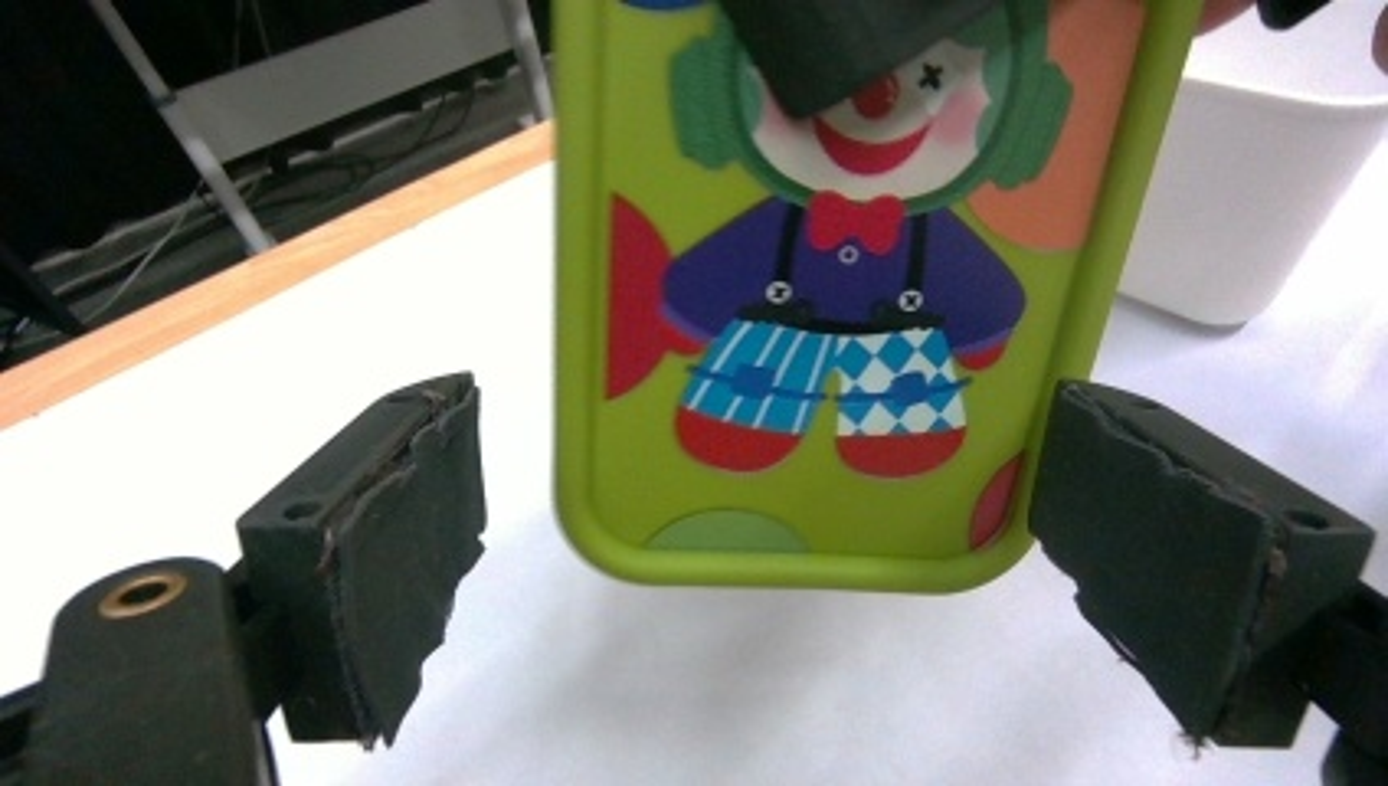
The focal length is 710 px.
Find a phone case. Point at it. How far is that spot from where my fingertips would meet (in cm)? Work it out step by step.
Where the fingertips would meet: pixel (754, 441), depth ≈ 11.4 cm
Phone case: pixel (839, 266), depth ≈ 9.5 cm
Ahead = object depth - fingertip depth = 9.5 - 11.4 = -1.9 cm
Right of the fingertips ≈ 1.0 cm
Down from the fingertips ≈ -2.4 cm
Total distance = sqrt(ahead^2 + right^2 + down^2) = sqrt((-1.9)^2 + 1.0^2 + (-2.4)^2) = 3.2 cm
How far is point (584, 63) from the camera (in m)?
0.083
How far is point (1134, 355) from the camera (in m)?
0.274
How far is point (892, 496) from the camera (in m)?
0.109
